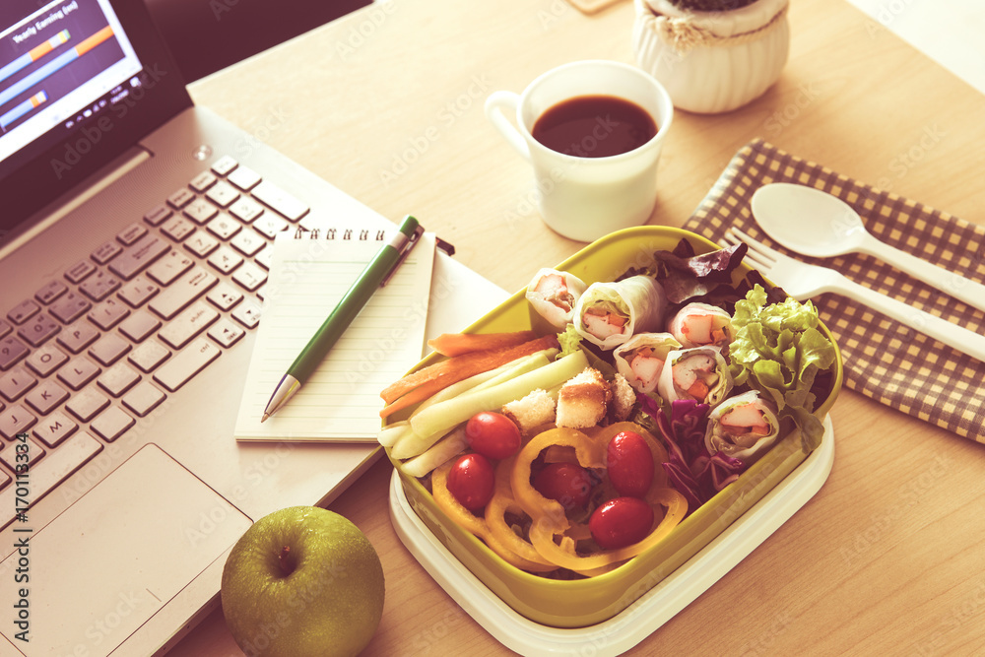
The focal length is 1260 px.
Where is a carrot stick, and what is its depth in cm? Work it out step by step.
Location: (464, 367)
Edges: (379, 393), (557, 338)
Size in the image = sqrt((557 - 379)^2 + (393 - 338)^2) = 186 px
True size: about 9.1 cm
Depth = focal length * true size / size in the image = 1260 * 9.1 / 186 = 61.6 cm
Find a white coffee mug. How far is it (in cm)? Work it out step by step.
Location: (586, 178)
Edges: (558, 66), (616, 229)
Size in the image = sqrt((616 - 558)^2 + (229 - 66)^2) = 173 px
True size: about 9.7 cm
Depth = focal length * true size / size in the image = 1260 * 9.7 / 173 = 70.6 cm
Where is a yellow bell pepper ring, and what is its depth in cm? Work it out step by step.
Location: (609, 556)
Edges: (544, 556), (686, 512)
Size in the image = sqrt((686 - 544)^2 + (556 - 512)^2) = 149 px
True size: about 6.6 cm
Depth = focal length * true size / size in the image = 1260 * 6.6 / 149 = 55.8 cm
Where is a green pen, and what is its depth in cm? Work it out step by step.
Location: (345, 313)
Edges: (260, 420), (416, 221)
Size in the image = sqrt((416 - 260)^2 + (420 - 221)^2) = 253 px
True size: about 13.6 cm
Depth = focal length * true size / size in the image = 1260 * 13.6 / 253 = 67.7 cm
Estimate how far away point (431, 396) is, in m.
0.615
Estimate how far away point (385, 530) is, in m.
0.636
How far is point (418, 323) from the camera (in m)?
0.684
